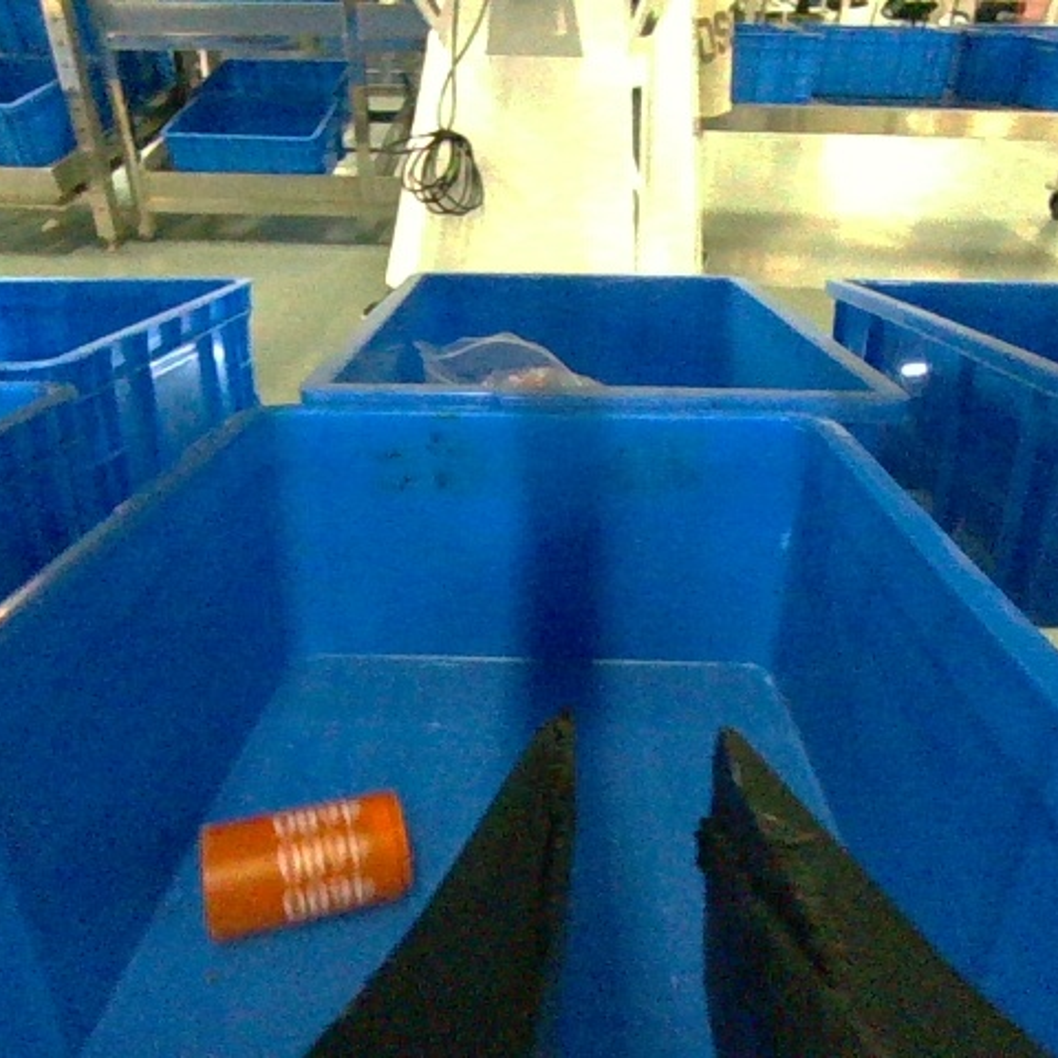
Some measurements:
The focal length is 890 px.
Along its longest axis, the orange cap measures 0.082 m.
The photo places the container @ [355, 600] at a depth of 0.528 m.
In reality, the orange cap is 0.044 m wide.
